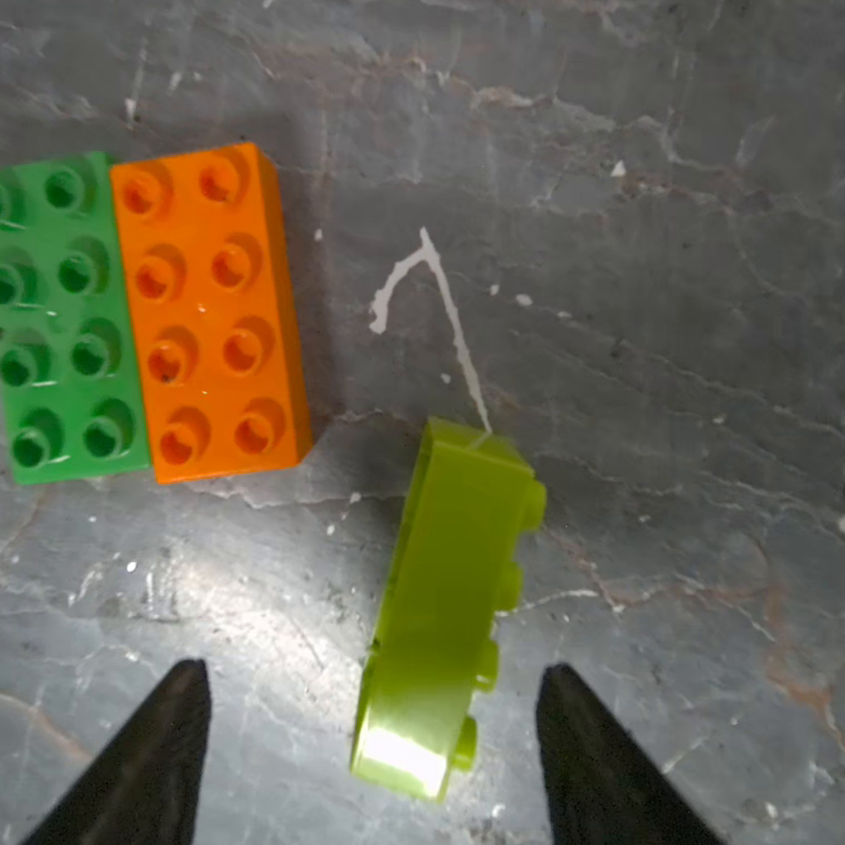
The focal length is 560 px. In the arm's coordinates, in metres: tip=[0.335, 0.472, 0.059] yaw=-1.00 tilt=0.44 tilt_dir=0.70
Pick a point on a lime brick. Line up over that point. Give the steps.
Lime brick: pixel (450, 588)
Where the gripper would land: (390, 655)
Offset right in the picture ~ 0.011 m
Offset up in the picture ~ 0.013 m
Picture right, in the arm's axes = (cos(yaw), sin(yaw)) = (cos(-1.00), sin(-1.00)) = (0.540, -0.841)
Picture up, in the arm's axes = (-sin(yaw), cos(yaw)) = (0.841, 0.540)
Move = offset right * picture right + offset up * picture up = 0.011 * (0.540, -0.841) + 0.013 * (0.841, 0.540) = (0.017, -0.002) m
New position = tip + move = (0.335, 0.472) + (0.017, -0.002) = (0.352, 0.470) m
Length of the move = sqrt(0.017**2 + (-0.002)**2) = 0.017 m
Lined up to begin with (within 0.02 m)? 0.017 < 0.02, so yes
